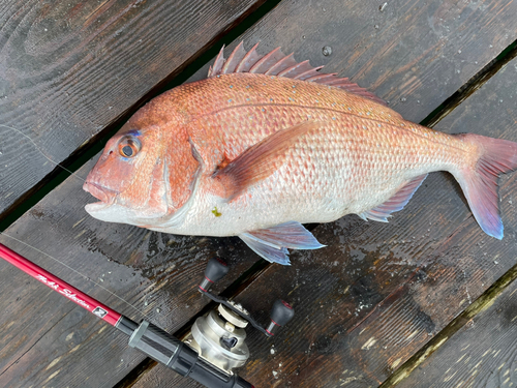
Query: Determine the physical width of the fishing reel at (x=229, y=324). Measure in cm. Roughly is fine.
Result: 9 cm
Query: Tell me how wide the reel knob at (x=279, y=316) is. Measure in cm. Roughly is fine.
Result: 2 cm
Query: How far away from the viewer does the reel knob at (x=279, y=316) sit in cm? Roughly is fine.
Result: 39 cm
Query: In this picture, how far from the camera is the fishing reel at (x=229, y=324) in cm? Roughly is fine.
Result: 39 cm
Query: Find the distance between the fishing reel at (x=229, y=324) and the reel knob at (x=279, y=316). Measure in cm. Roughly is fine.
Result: 5 cm
